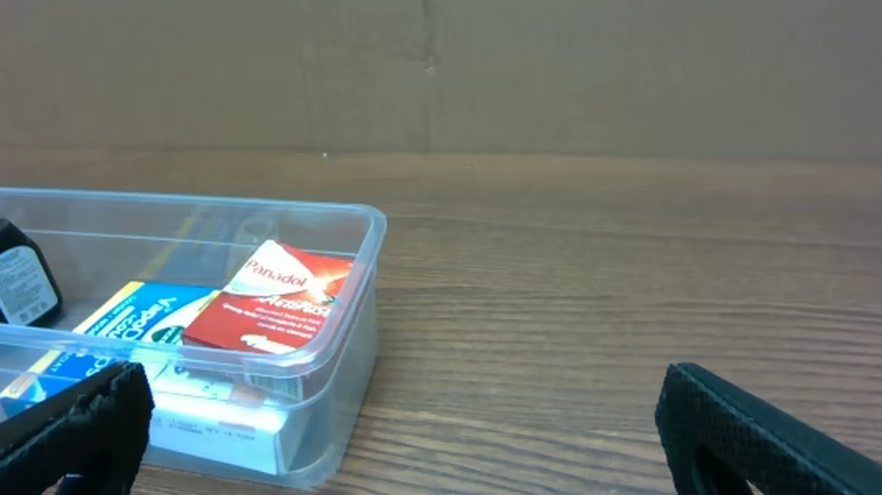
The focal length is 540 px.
how far from the container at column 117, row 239 are the gripper tips right now
1. 67 cm
2. 35 cm
3. 18 cm
-> 2
